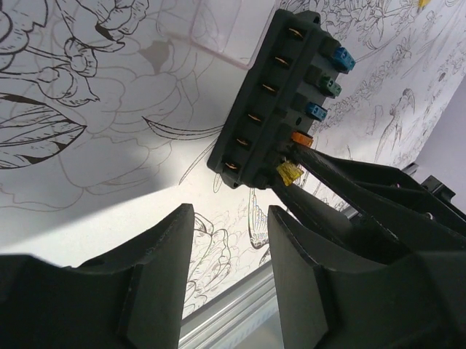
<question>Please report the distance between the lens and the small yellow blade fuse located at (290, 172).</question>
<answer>Approximately 0.160 m.</answer>
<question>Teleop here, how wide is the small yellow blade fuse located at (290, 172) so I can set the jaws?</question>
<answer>About 0.011 m across.</answer>
